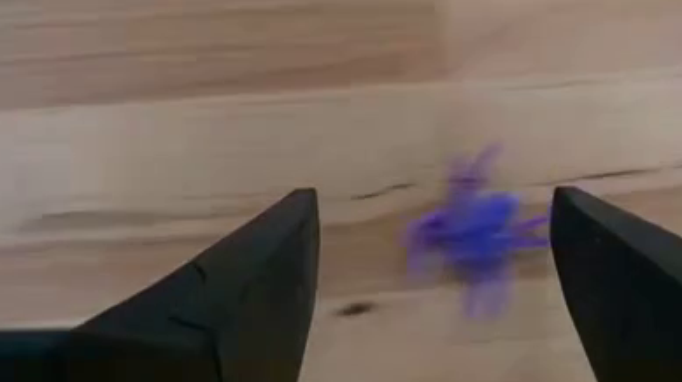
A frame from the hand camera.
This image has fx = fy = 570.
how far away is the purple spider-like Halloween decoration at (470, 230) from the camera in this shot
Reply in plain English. The camera is 0.120 meters from the purple spider-like Halloween decoration at (470, 230).
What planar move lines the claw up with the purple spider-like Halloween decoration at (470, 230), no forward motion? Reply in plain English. Slide 0.007 meters right and 0.010 meters down.
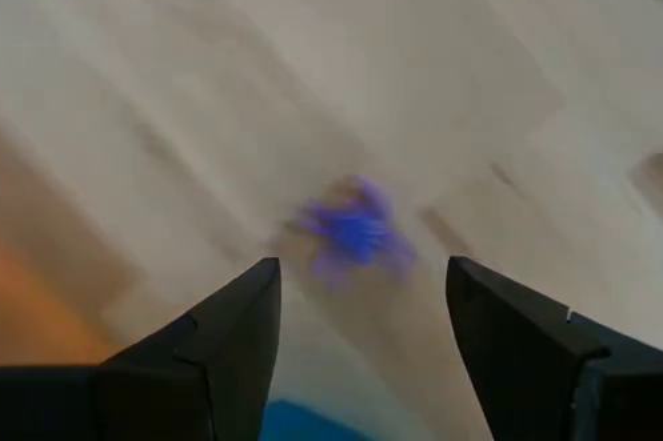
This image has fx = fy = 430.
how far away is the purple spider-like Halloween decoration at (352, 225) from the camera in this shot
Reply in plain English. The camera is 0.130 meters from the purple spider-like Halloween decoration at (352, 225).
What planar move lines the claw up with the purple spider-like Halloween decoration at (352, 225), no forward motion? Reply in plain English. Slide 0.004 meters left and 0.003 meters up.
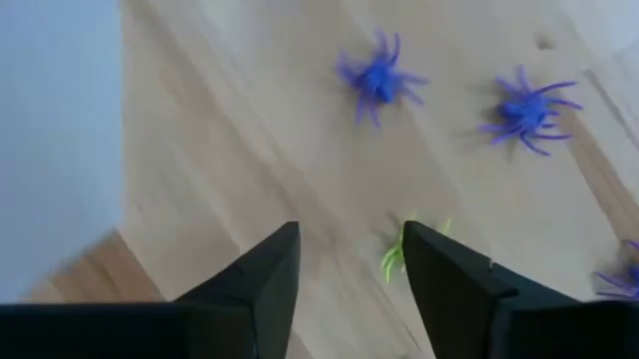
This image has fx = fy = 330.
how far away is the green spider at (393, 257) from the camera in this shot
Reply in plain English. The camera is 0.137 meters from the green spider at (393, 257).
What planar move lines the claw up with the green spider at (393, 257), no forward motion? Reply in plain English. Slide 0.018 meters right and 0.024 meters down.
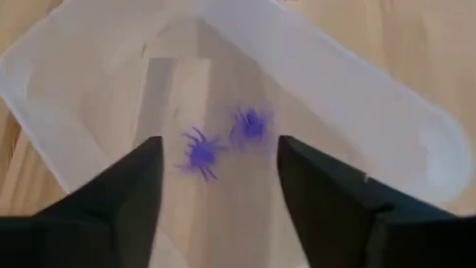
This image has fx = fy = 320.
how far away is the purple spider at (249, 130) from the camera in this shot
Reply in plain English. The camera is 0.193 meters from the purple spider at (249, 130).
